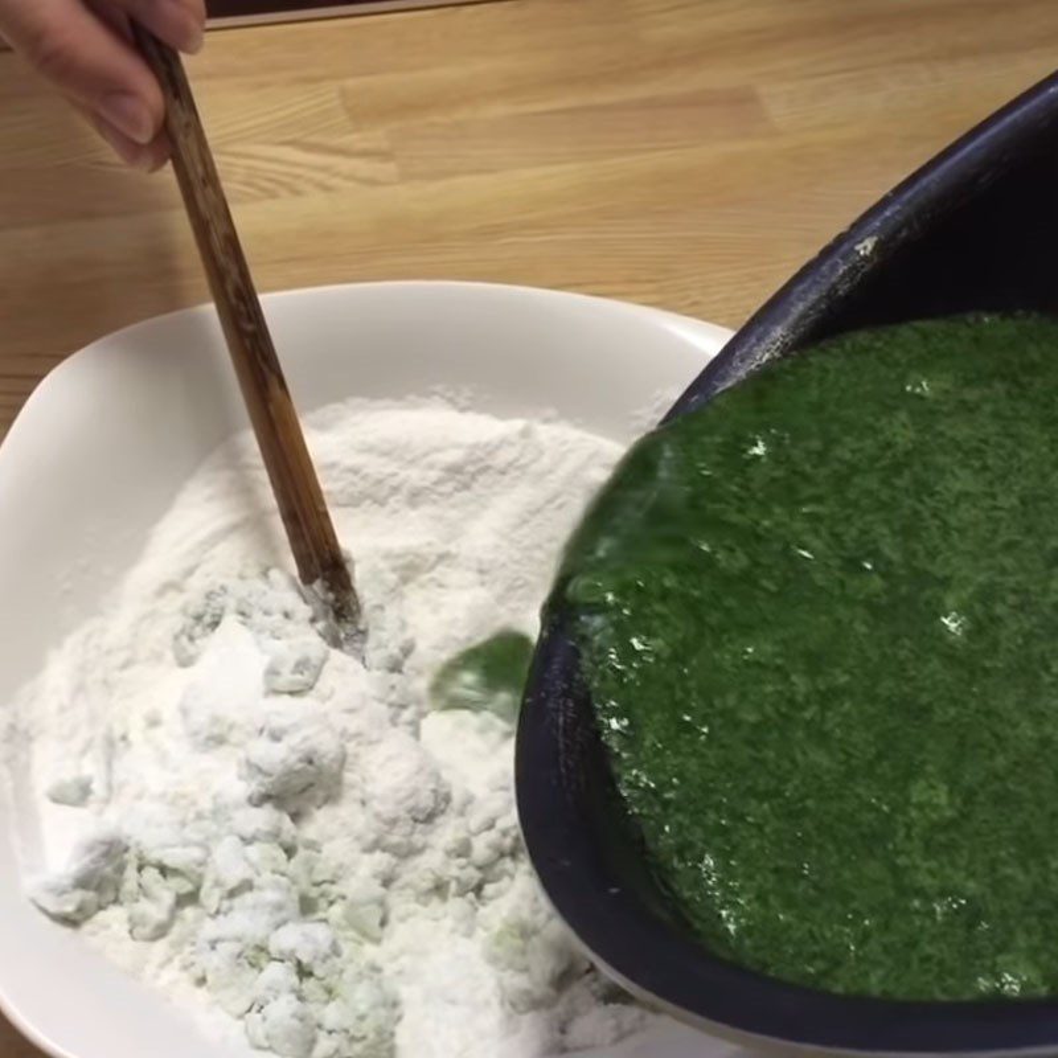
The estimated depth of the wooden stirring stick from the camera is 74.6 centimeters.
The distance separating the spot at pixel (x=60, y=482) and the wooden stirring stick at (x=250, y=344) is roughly 7.0 centimeters.
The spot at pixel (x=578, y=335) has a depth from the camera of 80.4 centimeters.
